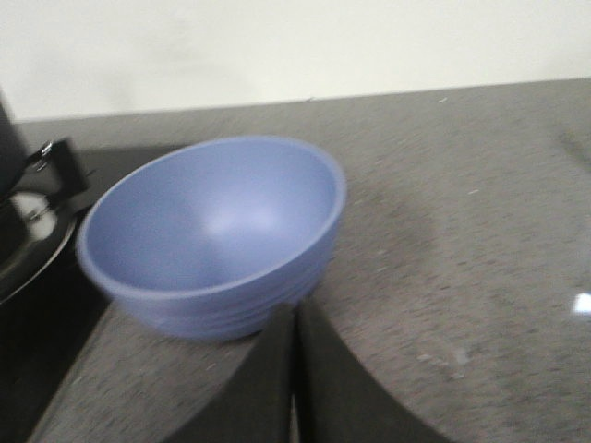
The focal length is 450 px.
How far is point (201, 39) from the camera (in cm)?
51.3
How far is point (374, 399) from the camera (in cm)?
7.1
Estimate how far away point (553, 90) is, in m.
0.472
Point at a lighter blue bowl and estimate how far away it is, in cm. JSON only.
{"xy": [214, 234], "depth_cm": 33.0}
